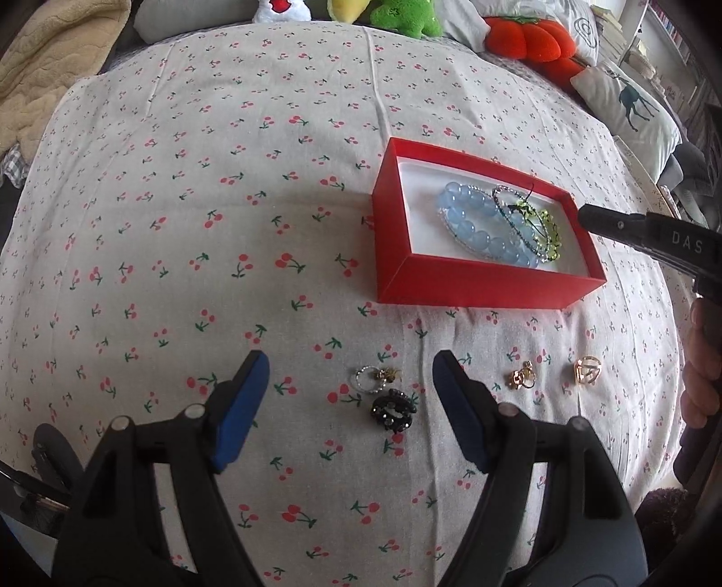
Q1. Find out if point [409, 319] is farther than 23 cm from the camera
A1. No.

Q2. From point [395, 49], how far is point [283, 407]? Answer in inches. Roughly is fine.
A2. 17

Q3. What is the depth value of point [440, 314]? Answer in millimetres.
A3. 171

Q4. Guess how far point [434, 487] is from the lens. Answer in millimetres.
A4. 122

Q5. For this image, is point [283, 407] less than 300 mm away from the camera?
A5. Yes.

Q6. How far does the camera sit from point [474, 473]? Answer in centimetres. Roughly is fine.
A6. 13

